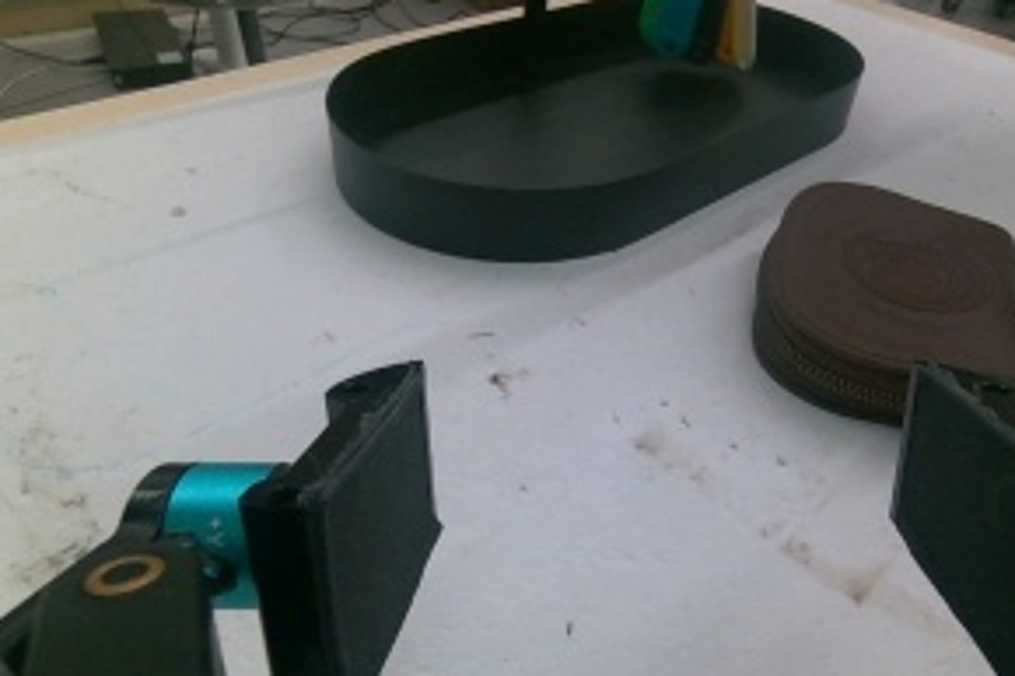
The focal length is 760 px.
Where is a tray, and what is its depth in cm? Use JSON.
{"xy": [558, 197], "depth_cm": 26.8}
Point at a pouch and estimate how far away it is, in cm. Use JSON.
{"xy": [887, 281], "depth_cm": 24.6}
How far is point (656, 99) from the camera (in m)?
0.409
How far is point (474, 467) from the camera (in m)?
0.210
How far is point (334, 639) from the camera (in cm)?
7.6
